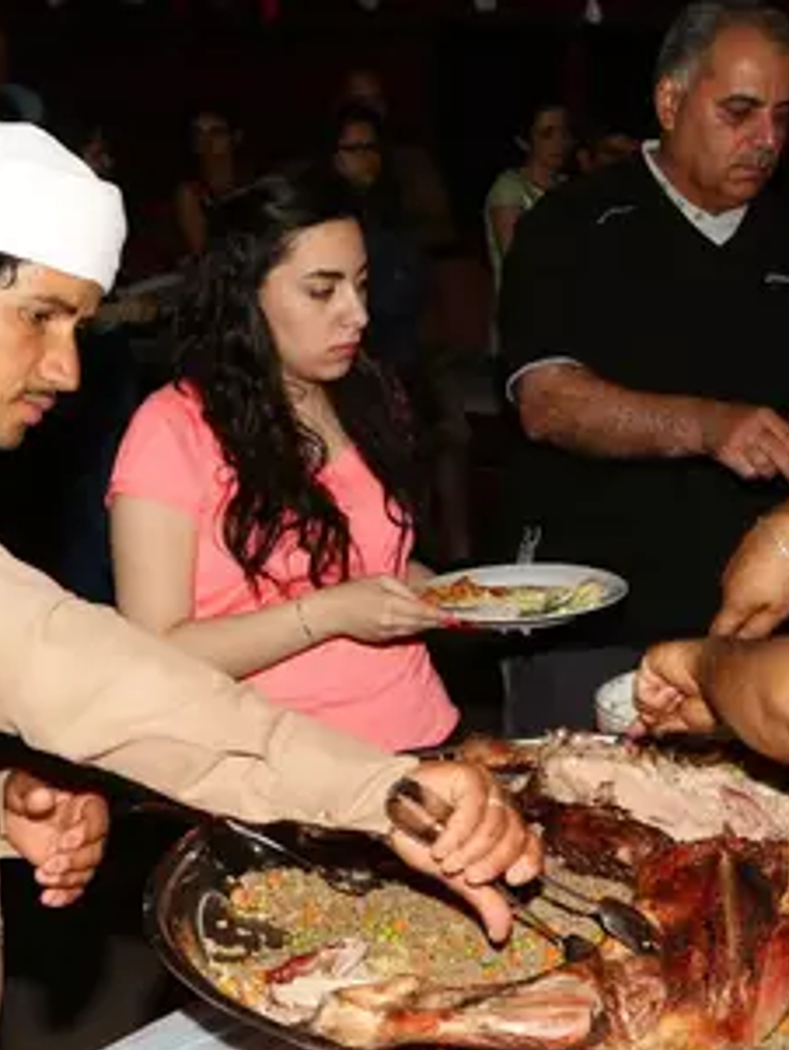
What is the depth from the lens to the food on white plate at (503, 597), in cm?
296.4
